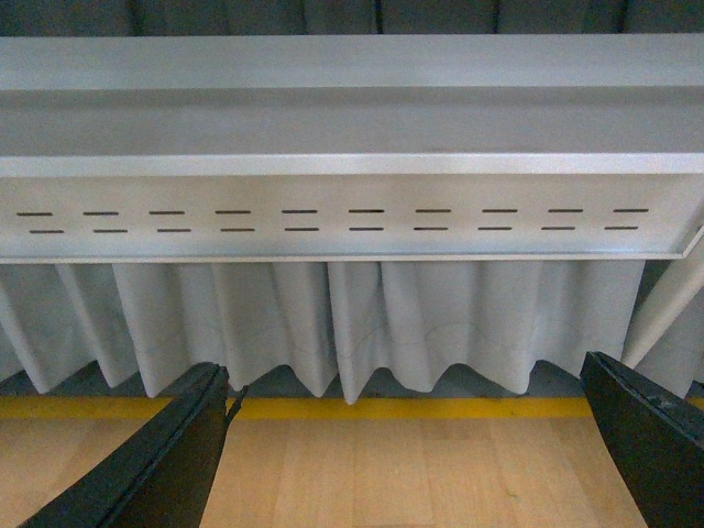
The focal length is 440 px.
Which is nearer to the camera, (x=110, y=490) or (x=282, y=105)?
(x=110, y=490)

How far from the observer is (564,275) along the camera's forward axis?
2.360 ft

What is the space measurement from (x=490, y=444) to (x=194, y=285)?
0.586m

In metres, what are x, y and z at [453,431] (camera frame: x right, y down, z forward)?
(0.185, 0.298, 0.800)

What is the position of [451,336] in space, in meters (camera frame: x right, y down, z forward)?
(0.173, 0.117, 0.766)

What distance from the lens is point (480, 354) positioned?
75.2 cm

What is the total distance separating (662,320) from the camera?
0.671 metres

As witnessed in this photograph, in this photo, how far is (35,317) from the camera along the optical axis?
28.90 inches

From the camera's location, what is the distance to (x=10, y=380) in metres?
0.884

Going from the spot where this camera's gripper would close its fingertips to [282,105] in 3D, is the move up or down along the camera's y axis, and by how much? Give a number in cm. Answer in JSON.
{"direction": "up", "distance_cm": 21.8}

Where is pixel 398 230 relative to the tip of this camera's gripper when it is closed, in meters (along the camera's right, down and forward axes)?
(0.054, -0.074, 0.485)

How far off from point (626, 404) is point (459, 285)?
0.660 metres

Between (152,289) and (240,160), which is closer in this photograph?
(240,160)

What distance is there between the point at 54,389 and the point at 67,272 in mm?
347

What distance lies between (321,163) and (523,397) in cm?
67.1

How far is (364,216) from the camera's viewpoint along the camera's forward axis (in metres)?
0.558

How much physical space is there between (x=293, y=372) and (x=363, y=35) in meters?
0.601

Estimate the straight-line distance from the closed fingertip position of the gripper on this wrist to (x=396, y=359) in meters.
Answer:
0.683

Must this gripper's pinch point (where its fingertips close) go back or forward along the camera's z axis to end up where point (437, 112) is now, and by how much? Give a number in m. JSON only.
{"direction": "forward", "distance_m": 0.407}

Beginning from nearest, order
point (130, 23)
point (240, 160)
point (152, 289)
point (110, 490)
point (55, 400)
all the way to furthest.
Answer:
1. point (110, 490)
2. point (240, 160)
3. point (130, 23)
4. point (152, 289)
5. point (55, 400)

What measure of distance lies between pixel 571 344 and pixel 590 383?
27.82 inches

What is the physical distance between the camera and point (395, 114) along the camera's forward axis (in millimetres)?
500

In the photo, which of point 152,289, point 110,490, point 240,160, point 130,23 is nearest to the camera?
point 110,490

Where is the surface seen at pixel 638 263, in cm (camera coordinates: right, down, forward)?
(42.0, -0.9, 63.8)

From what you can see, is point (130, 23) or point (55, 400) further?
point (55, 400)

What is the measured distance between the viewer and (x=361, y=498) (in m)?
0.693

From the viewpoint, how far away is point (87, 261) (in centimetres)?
62.2
